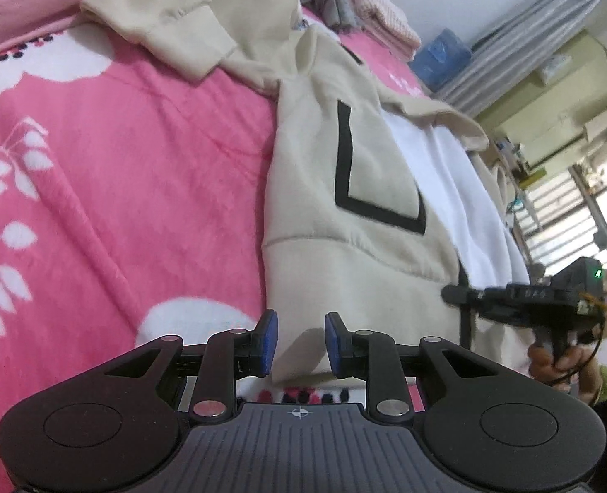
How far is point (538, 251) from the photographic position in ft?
8.212

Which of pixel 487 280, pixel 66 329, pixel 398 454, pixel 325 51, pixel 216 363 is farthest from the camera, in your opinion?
pixel 487 280

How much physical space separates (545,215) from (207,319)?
3.461 m

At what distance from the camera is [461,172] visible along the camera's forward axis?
491 millimetres

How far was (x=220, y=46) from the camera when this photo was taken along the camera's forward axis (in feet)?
0.814

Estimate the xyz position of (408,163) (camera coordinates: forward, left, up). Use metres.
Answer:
(0.425, -0.155, 0.121)

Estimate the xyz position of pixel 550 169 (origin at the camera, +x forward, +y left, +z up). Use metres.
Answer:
(2.012, -2.167, 0.668)

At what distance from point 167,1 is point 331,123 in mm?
212

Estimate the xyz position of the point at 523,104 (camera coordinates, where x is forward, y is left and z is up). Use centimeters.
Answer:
(153.3, -148.6, 95.3)

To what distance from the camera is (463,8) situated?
4.311 feet

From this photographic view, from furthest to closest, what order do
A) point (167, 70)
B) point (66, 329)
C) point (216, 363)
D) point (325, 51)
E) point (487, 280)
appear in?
1. point (487, 280)
2. point (325, 51)
3. point (167, 70)
4. point (66, 329)
5. point (216, 363)

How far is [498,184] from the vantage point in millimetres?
531

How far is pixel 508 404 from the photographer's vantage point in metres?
0.054

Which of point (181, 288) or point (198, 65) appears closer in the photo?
point (181, 288)

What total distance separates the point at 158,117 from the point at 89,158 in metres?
0.066

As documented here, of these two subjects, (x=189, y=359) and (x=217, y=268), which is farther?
(x=217, y=268)

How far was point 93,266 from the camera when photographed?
0.133 meters

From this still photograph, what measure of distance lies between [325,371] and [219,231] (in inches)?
4.18

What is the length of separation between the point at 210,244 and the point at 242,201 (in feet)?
0.145

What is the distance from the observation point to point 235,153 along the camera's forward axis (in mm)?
227

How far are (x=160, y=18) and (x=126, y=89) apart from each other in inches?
3.48

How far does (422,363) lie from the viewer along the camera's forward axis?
8.8cm

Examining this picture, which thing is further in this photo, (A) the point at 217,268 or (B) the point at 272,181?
(B) the point at 272,181
